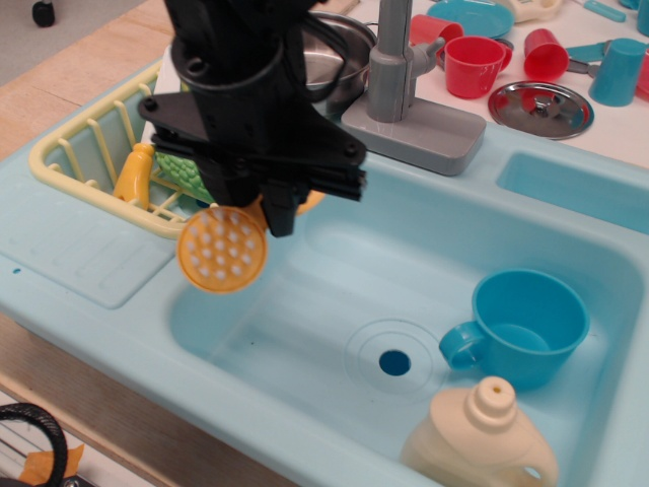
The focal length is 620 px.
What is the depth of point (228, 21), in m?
0.194
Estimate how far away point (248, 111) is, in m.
0.230
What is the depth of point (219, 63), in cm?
20.8
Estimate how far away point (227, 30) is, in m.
0.196
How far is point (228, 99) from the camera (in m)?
0.228
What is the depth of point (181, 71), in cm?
21.4
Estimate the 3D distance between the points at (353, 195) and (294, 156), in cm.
3.3
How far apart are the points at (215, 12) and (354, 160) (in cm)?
8.2
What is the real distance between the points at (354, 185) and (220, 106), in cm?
6.5
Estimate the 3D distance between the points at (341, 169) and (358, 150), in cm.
2.0
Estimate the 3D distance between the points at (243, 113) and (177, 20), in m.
0.041
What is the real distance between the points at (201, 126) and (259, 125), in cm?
3.7
